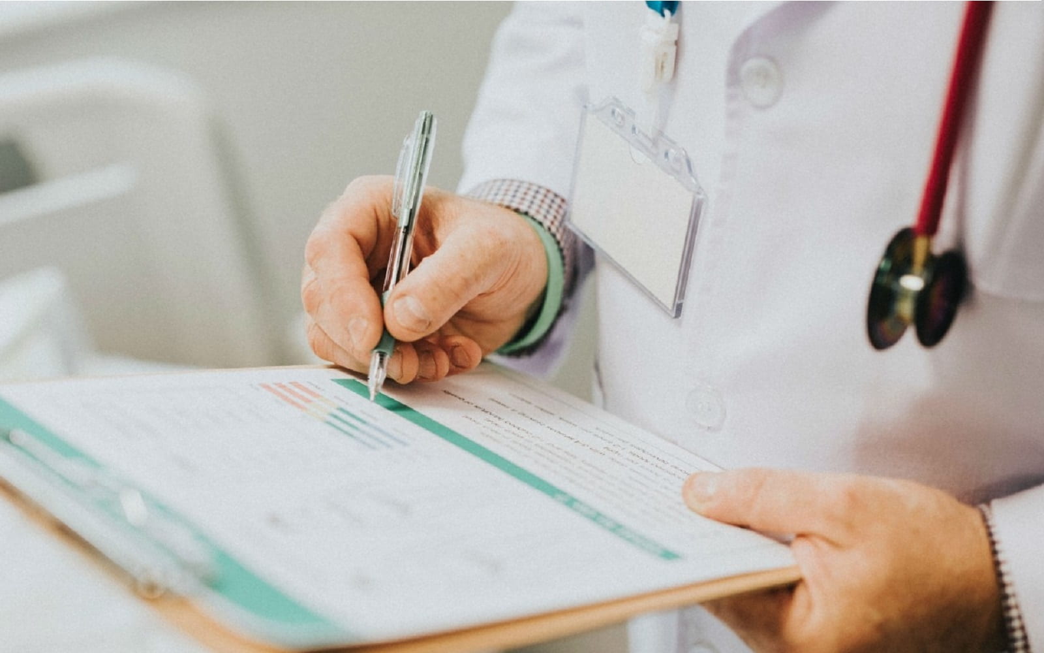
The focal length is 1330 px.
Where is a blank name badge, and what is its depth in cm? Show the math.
Position in the image: (636, 203)
Opposite edges: (600, 104), (678, 316)
Apparent span = sqrt((678 - 600)^2 + (316 - 104)^2) = 226 px
True span: about 11.0 cm
Depth = focal length * true span / apparent span = 1330 * 11.0 / 226 = 64.7 cm
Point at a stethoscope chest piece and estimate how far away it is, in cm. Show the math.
Position in the image: (915, 292)
Opposite edges: (887, 348), (930, 239)
Apparent span = sqrt((930 - 887)^2 + (348 - 239)^2) = 117 px
True span: about 4.7 cm
Depth = focal length * true span / apparent span = 1330 * 4.7 / 117 = 53.4 cm
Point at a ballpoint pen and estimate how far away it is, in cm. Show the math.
Position in the image: (404, 230)
Opposite edges: (373, 399), (425, 111)
Apparent span = sqrt((425 - 373)^2 + (399 - 111)^2) = 293 px
True span: about 13.9 cm
Depth = focal length * true span / apparent span = 1330 * 13.9 / 293 = 63.1 cm
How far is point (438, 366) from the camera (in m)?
0.641
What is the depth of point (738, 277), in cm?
60.6
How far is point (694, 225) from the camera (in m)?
0.614
